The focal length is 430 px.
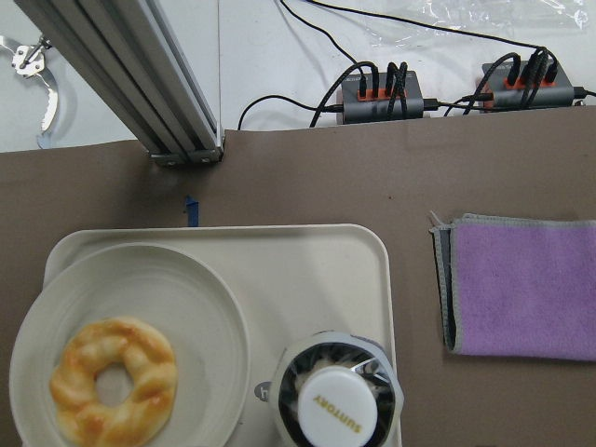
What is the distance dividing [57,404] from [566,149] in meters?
0.498

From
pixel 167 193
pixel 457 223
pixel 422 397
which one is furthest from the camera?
pixel 167 193

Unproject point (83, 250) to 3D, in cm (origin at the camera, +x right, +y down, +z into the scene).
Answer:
(-20.0, 2.7, 40.0)

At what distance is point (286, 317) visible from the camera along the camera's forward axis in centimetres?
37.6

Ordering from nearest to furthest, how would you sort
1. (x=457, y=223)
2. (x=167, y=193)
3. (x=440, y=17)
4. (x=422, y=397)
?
(x=422, y=397) → (x=457, y=223) → (x=167, y=193) → (x=440, y=17)

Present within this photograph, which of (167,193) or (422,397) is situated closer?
(422,397)

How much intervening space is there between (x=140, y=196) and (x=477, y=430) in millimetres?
360

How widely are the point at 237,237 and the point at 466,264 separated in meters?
0.204

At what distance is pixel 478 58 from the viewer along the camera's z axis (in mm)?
553

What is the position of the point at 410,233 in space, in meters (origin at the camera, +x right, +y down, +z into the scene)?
(0.101, 0.010, 0.393)

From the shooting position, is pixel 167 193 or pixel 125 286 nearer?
pixel 125 286

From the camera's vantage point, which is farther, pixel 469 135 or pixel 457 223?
pixel 469 135

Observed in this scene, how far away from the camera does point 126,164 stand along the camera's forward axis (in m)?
0.424

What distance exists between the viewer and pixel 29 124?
56.3cm

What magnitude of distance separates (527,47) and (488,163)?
0.785 feet

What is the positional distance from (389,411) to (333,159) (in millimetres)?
260

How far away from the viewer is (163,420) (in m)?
0.339

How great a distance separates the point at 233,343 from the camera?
36.2cm

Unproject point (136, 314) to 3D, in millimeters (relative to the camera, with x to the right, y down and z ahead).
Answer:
(-143, 81, 378)

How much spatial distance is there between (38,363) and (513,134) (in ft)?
1.554

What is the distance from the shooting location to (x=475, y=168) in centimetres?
40.6

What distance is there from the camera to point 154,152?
0.393m

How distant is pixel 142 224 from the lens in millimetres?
407
